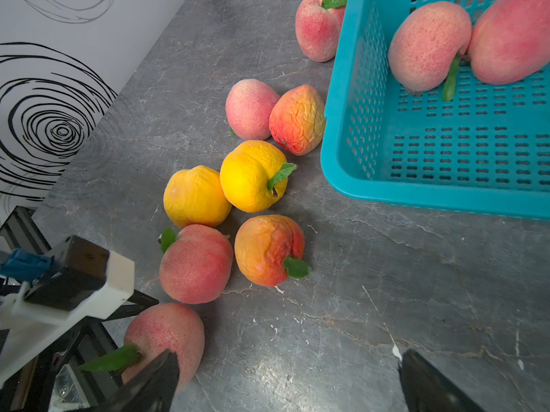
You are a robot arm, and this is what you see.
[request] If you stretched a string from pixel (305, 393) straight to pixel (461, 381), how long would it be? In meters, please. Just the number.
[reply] 0.131
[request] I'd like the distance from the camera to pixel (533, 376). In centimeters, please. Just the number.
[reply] 15.9
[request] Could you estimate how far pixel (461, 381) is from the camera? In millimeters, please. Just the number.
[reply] 174
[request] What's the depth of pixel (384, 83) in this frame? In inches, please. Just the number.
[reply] 10.5
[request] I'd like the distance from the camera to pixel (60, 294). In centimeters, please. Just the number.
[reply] 15.7
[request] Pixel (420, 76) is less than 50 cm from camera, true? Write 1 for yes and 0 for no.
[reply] 1
